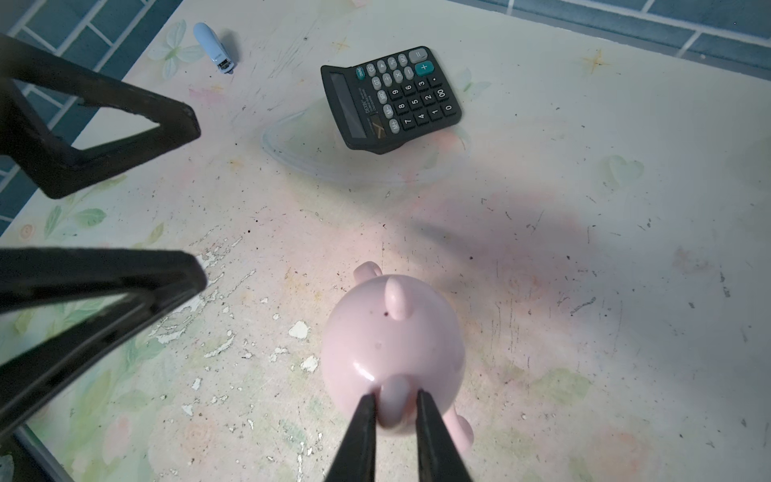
Pointing the fingers straight at the calculator calls for a shift of 0.0 cm right and 9.4 cm up.
